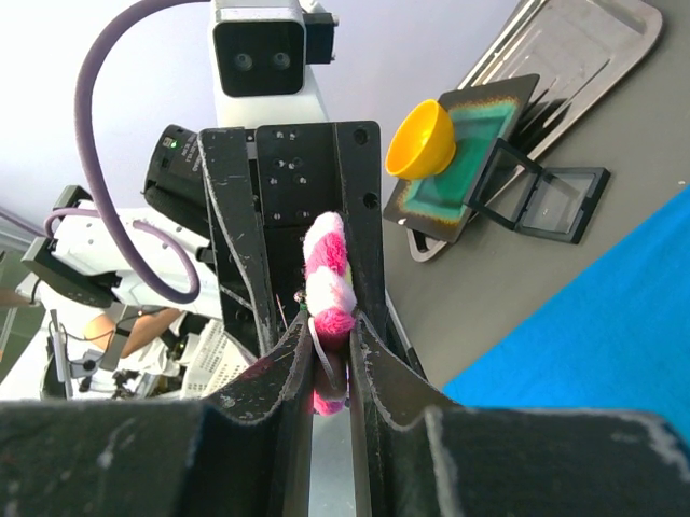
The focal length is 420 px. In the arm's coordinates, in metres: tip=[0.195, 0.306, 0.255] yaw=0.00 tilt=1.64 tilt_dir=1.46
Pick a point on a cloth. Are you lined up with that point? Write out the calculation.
Cloth: at (607, 345)
Where the gripper would land, going straight down: (688, 469)
Gap right in the image ≈ -0.004 m
Gap up in the image ≈ 0.088 m
Image right, in the arm's axes = (cos(yaw), sin(yaw)) = (cos(0.00), sin(0.00)) = (1.000, 0.000)
Image up, in the arm's axes = (-sin(yaw), cos(yaw)) = (0.000, 1.000)
Move = gap right × image right + gap up × image up = -0.004 × (1.000, 0.000) + 0.088 × (0.000, 1.000) = (-0.004, 0.088) m
Goal = tip + move = (0.195, 0.306) + (-0.004, 0.088) = (0.191, 0.394) m
Length of the move = √((-0.004)² + 0.088²) = 0.088 m
Lined up (within 0.02 m)? 0.088 ≥ 0.02, so no
